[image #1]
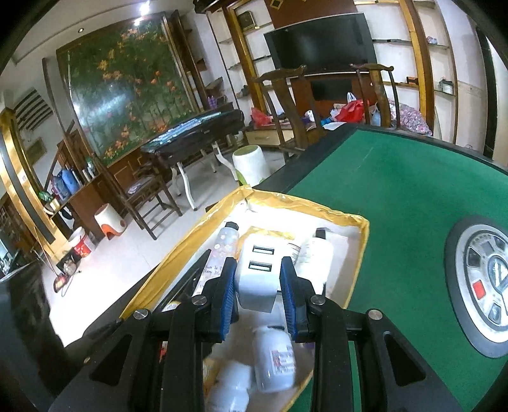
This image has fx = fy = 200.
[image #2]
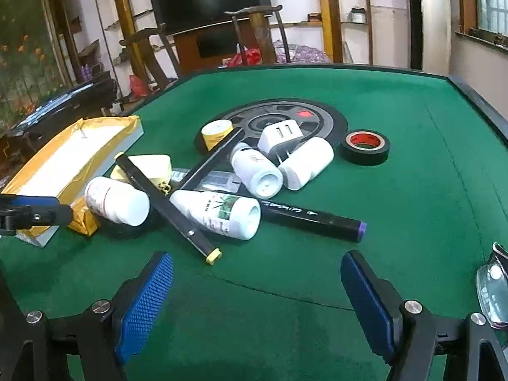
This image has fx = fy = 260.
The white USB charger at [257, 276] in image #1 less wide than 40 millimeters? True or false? true
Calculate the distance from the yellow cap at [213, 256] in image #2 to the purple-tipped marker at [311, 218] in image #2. Straight line: 86 millimeters.
